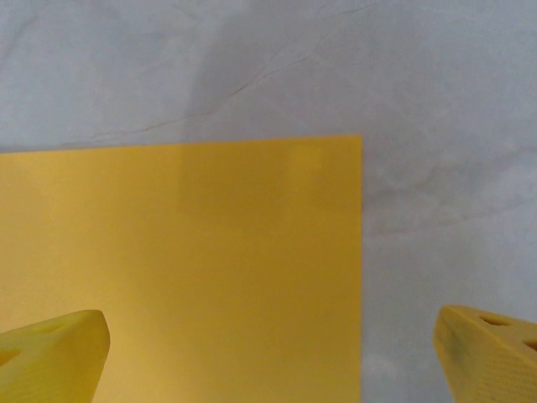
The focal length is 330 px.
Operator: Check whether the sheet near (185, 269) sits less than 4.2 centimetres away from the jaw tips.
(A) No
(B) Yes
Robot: (A) No
